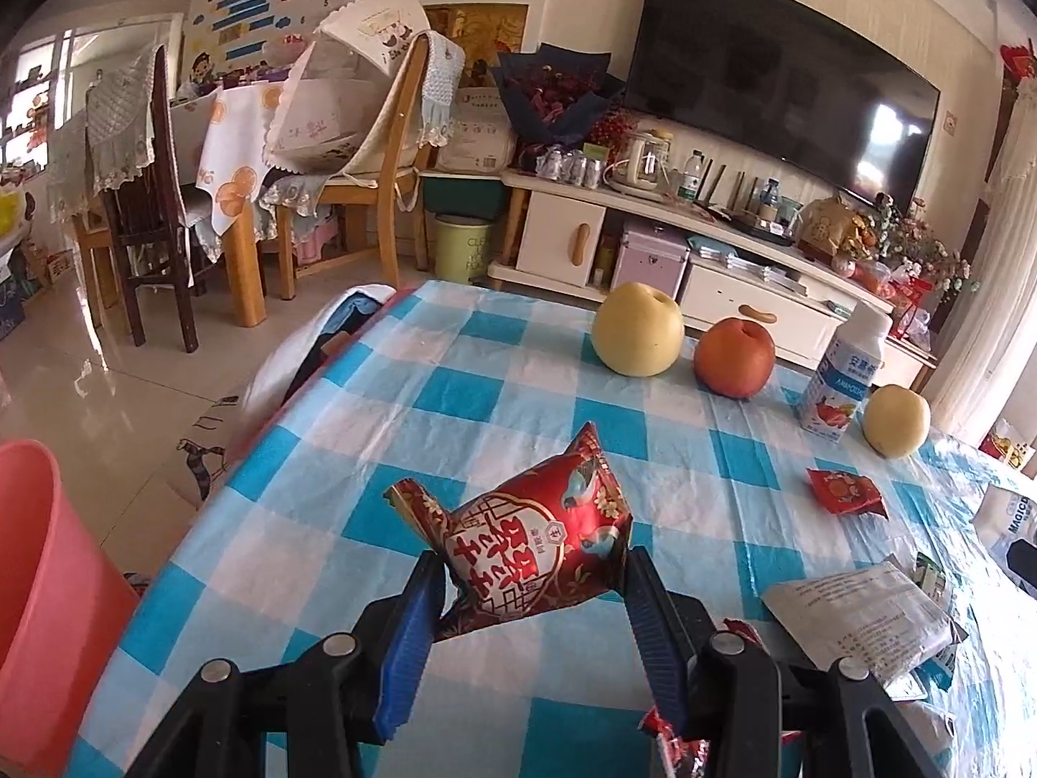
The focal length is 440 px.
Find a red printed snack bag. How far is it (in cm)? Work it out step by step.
Position in the image: (540, 532)
Edges: (443, 556), (625, 500)
Apparent size = √((625 - 443)² + (556 - 500)²) = 190 px
Actual size ≈ 5.2 cm
Depth = focal length × actual size / apparent size = 440 × 5.2 / 190 = 12.0 cm
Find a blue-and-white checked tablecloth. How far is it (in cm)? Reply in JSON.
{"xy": [468, 381], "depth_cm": 32.9}
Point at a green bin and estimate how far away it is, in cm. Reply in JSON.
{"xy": [462, 248], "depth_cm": 142.1}
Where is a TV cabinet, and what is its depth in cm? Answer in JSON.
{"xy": [726, 299], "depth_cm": 129.7}
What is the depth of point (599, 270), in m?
1.378
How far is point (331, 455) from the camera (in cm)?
25.0
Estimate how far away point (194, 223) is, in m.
0.820
